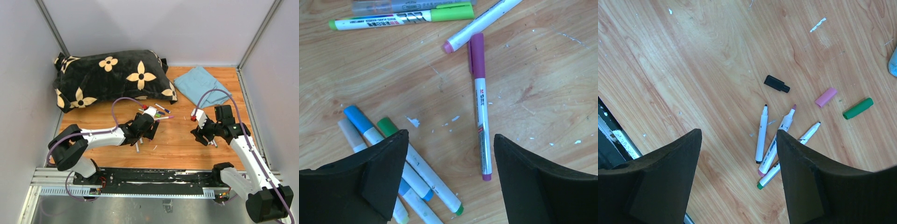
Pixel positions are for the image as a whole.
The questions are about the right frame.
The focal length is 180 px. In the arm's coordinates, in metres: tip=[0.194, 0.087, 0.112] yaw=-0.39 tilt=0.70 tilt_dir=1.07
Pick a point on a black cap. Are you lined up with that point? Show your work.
Black cap: pixel (776, 84)
Spot straight below the gripper: (734, 112)
Offset right in the picture ≈ 0.054 m
Offset up in the picture ≈ 0.039 m
Picture right, in the arm's axes = (cos(yaw), sin(yaw)) = (cos(-0.39), sin(-0.39)) = (0.925, -0.380)
Picture up, in the arm's axes = (-sin(yaw), cos(yaw)) = (0.380, 0.925)
Move = offset right × picture right + offset up × picture up = 0.054 × (0.925, -0.380) + 0.039 × (0.380, 0.925) = (0.065, 0.016) m
Goal = tip + move = (0.194, 0.087) + (0.065, 0.016) = (0.259, 0.103) m
Distance to move = √(0.065² + 0.016²) = 0.067 m
Lined up (within 0.02 m)? 0.067 ≥ 0.02, so no
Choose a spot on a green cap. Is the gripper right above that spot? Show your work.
Green cap: pixel (858, 108)
Spot straight below the gripper: (734, 112)
Offset right in the picture ≈ 0.172 m
Offset up in the picture ≈ 0.005 m
Picture right, in the arm's axes = (cos(yaw), sin(yaw)) = (cos(-0.39), sin(-0.39)) = (0.925, -0.380)
Picture up, in the arm's axes = (-sin(yaw), cos(yaw)) = (0.380, 0.925)
Move = offset right × picture right + offset up × picture up = 0.172 × (0.925, -0.380) + 0.005 × (0.380, 0.925) = (0.161, -0.061) m
Goal = tip + move = (0.194, 0.087) + (0.161, -0.061) = (0.355, 0.026) m
Distance to move = √(0.161² + (-0.061)²) = 0.172 m
Lined up (within 0.02 m)? 0.172 ≥ 0.02, so no
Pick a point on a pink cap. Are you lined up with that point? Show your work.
Pink cap: pixel (825, 97)
Spot straight below the gripper: (734, 112)
Offset right in the picture ≈ 0.123 m
Offset up in the picture ≈ 0.020 m
Picture right, in the arm's axes = (cos(yaw), sin(yaw)) = (cos(-0.39), sin(-0.39)) = (0.925, -0.380)
Picture up, in the arm's axes = (-sin(yaw), cos(yaw)) = (0.380, 0.925)
Move = offset right × picture right + offset up × picture up = 0.123 × (0.925, -0.380) + 0.020 × (0.380, 0.925) = (0.121, -0.028) m
Goal = tip + move = (0.194, 0.087) + (0.121, -0.028) = (0.315, 0.059) m
Distance to move = √(0.121² + (-0.028)²) = 0.124 m
Lined up (within 0.02 m)? 0.124 ≥ 0.02, so no
